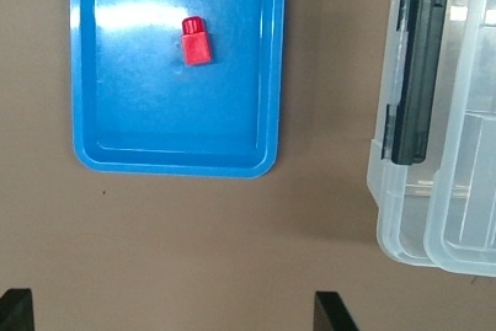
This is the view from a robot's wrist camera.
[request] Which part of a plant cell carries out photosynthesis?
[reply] The chloroplast
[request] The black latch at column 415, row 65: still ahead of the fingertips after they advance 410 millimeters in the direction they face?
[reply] no
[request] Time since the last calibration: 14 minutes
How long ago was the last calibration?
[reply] 14 minutes ago
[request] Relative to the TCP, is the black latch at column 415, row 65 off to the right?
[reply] yes
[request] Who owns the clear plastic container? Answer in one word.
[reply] Unknown
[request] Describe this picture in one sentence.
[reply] A blue tray holding a small red object sits on a brown surface, with a clear plastic container with a dark latch to the right and the dark tips of a gripper at the bottom edge.
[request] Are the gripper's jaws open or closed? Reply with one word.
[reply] Open
